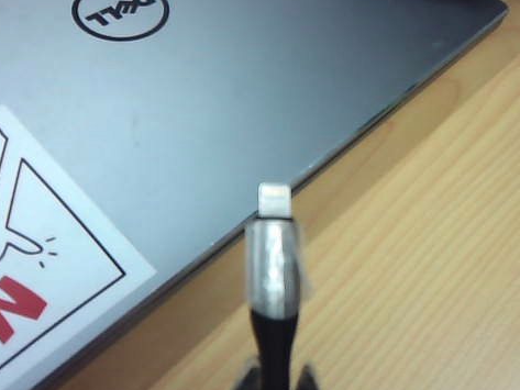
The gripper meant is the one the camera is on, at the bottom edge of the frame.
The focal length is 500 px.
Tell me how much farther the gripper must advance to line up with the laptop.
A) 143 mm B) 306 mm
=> A
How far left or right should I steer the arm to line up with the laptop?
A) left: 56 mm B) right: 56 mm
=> A
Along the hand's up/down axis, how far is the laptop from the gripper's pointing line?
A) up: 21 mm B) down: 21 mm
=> A
